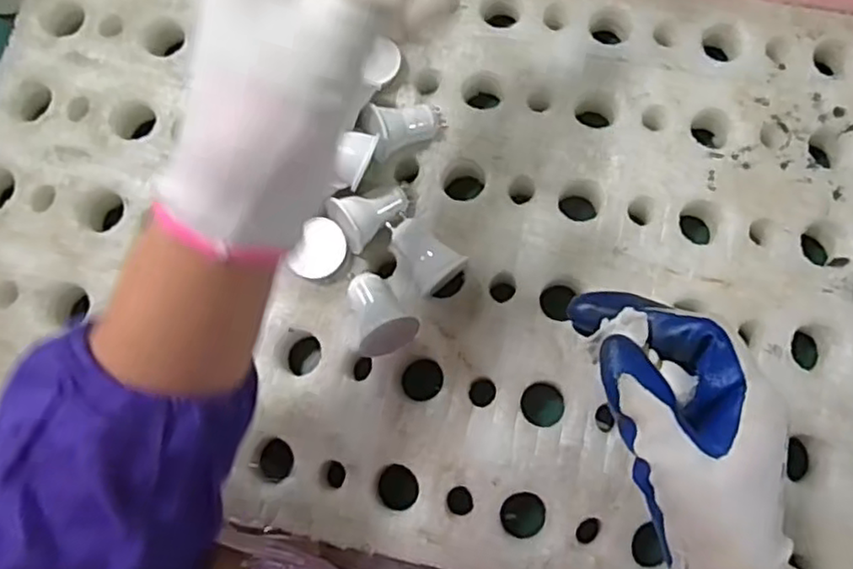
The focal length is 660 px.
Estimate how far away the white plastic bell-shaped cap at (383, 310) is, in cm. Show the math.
Endpoints: (373, 273), (373, 358)
True size: about 4.7 cm
Apparent size = 358 - 273 = 85 px
Depth = focal length * true size / apparent size = 660 * 4.7 / 85 = 36.5 cm
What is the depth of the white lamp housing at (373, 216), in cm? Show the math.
Endpoints: (340, 230), (404, 189)
True size: about 4.4 cm
Apparent size = sqrt((404 - 340)^2 + (230 - 189)^2) = 76 px
Depth = focal length * true size / apparent size = 660 * 4.4 / 76 = 38.2 cm
